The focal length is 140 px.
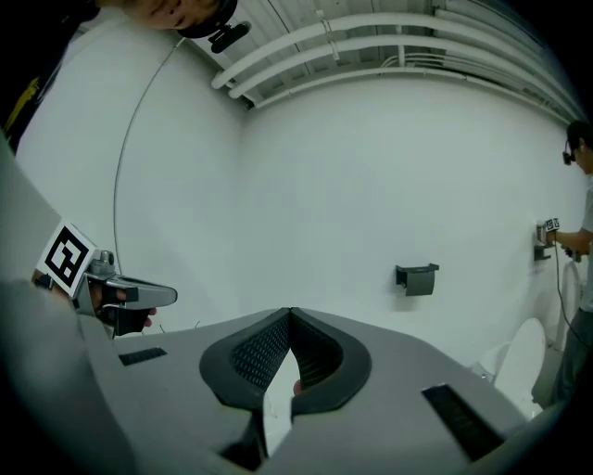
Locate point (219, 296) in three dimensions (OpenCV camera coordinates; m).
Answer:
(-0.510, 0.395, 0.834)

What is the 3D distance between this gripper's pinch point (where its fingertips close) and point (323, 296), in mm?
686

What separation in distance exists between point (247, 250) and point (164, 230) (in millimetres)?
530

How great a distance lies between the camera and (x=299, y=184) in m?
0.822

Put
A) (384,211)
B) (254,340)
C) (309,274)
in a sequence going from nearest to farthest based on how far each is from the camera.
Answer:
(254,340) < (384,211) < (309,274)

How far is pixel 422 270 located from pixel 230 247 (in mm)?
1126

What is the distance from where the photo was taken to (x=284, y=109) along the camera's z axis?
0.930 metres

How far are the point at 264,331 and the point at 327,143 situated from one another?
96.8 cm

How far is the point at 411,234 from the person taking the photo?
0.559 metres

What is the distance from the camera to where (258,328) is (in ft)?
0.239

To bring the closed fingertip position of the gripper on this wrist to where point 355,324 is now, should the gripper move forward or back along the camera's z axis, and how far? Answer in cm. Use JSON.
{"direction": "back", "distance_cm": 2.9}

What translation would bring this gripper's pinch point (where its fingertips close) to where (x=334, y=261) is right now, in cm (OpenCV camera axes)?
(21.5, 7.0, 60.3)

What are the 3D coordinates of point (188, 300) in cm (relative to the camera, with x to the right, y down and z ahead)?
(-60.7, 35.6, 64.6)

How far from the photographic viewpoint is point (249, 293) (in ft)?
3.024

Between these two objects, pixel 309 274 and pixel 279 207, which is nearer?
pixel 309 274

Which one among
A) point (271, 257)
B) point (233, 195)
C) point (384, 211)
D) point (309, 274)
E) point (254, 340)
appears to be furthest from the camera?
point (233, 195)

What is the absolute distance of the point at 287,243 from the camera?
827 millimetres

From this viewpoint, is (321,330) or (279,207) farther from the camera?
(279,207)

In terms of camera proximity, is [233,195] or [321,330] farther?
[233,195]

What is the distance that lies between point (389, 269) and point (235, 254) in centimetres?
99.2

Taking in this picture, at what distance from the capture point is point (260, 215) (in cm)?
92.6

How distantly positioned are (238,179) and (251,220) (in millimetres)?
398

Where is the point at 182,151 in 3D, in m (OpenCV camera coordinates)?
(-0.667, -0.508, 0.614)

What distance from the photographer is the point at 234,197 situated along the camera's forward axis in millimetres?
1012

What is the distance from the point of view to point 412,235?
55.7cm

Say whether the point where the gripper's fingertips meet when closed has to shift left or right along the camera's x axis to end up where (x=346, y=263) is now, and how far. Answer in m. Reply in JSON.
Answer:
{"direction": "right", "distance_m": 0.272}
